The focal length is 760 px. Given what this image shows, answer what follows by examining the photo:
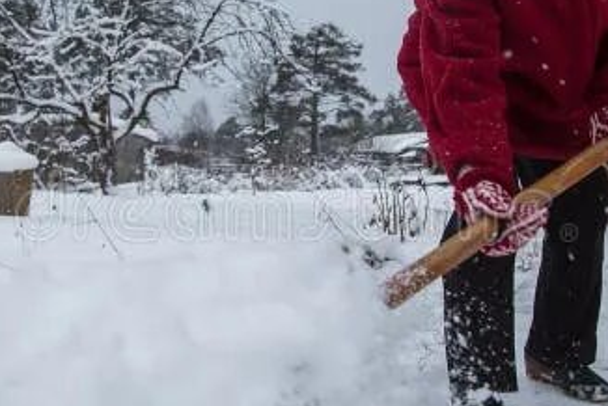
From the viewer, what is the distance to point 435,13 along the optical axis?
1853mm

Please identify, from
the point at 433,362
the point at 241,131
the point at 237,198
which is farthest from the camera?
the point at 241,131

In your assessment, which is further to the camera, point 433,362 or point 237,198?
point 237,198

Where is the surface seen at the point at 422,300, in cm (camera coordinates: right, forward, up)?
(46, 297, -38)

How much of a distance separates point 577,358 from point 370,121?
3935 cm

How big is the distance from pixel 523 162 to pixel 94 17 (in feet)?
42.8

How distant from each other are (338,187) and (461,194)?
11.3 meters

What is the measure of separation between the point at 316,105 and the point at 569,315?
33139 millimetres

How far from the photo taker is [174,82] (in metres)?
14.0

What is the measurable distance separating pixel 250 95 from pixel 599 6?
27.5 meters

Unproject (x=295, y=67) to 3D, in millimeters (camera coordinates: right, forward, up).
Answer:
(-159, 14465, 2594)

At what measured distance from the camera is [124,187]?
13614 millimetres

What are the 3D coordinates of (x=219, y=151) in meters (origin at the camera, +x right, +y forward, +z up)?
(-4.46, 39.88, 2.73)

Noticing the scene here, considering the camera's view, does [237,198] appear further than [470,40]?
Yes

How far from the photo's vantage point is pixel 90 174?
1623 centimetres

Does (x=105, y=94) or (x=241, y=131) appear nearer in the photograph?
(x=105, y=94)

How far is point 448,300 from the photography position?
1.91 m

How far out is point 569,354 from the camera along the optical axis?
6.90 feet

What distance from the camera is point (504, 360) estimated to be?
1.93 metres

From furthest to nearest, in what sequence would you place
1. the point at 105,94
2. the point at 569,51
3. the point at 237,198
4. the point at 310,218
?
the point at 105,94, the point at 237,198, the point at 310,218, the point at 569,51

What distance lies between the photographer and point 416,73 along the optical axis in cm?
214

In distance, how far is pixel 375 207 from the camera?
7.26 metres

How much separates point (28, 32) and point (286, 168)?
566cm
